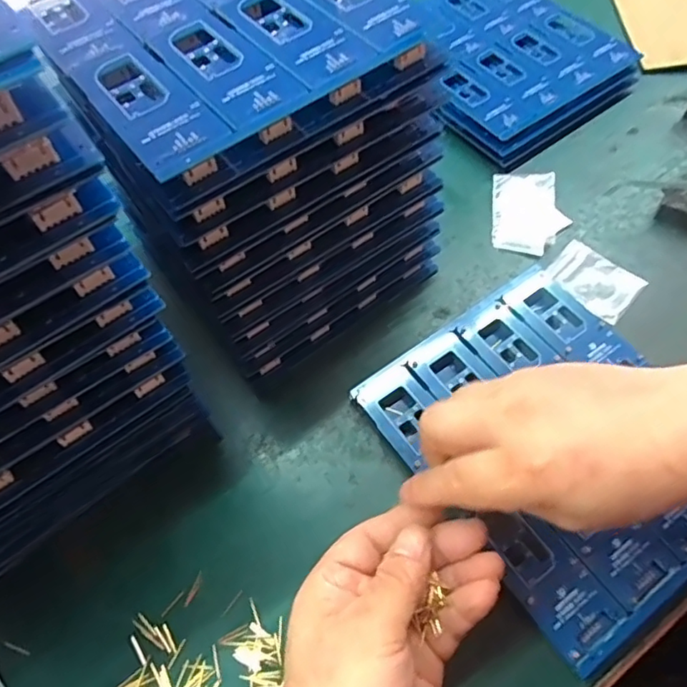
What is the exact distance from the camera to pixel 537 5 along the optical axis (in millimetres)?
528

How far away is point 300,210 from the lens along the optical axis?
309 mm

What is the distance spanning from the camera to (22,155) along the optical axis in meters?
0.179

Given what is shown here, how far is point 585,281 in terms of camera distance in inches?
15.99

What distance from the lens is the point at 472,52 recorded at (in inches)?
19.70

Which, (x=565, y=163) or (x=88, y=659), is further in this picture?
(x=565, y=163)

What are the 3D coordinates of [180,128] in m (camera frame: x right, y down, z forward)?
(-0.072, -0.095, 0.250)

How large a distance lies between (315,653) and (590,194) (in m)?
0.384

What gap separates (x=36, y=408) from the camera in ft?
0.822

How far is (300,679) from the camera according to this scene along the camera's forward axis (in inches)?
9.21

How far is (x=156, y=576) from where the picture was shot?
1.044 feet

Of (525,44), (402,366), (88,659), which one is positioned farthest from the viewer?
(525,44)

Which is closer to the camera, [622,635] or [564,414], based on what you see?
[564,414]

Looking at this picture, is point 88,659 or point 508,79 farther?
point 508,79

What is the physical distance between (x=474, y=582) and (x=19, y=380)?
218 millimetres

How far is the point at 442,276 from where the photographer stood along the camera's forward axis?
0.421 m

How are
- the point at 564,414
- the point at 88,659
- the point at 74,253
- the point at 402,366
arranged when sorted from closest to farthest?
the point at 74,253, the point at 564,414, the point at 88,659, the point at 402,366

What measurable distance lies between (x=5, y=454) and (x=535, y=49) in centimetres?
50.6

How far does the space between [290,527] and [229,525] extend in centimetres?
3.6

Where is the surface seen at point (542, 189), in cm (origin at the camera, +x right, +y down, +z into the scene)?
(15.2, -11.8, 43.6)

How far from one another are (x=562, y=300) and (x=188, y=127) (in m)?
0.265

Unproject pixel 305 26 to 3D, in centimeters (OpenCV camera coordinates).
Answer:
(-1.9, -16.0, 28.5)

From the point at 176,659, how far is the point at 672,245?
42.4cm
